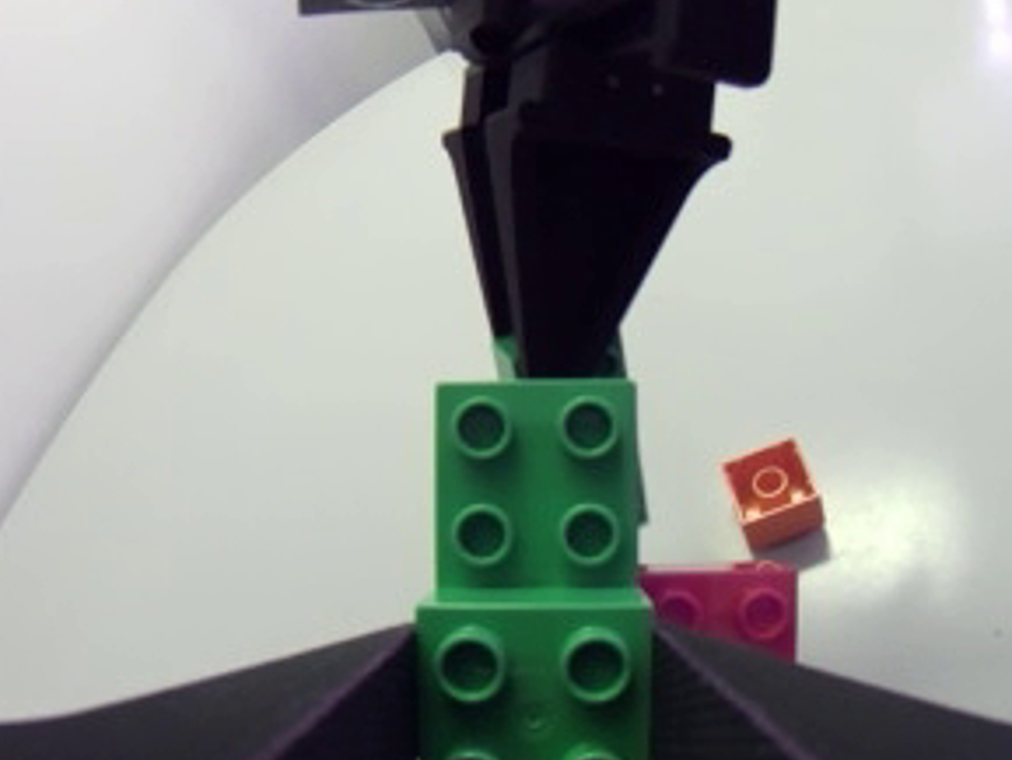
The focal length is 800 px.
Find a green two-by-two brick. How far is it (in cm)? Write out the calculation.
Location: (537, 611)
Edge pixels: (428, 600), (646, 600)
Size in pixels = 646 - 428 = 218 px
Physical size ≈ 3.0 cm
Distance = focal length * physical size / size in pixels = 800 * 3.0 / 218 = 11.0 cm
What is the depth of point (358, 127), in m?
0.802
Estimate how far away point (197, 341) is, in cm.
62.2
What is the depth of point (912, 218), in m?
0.377
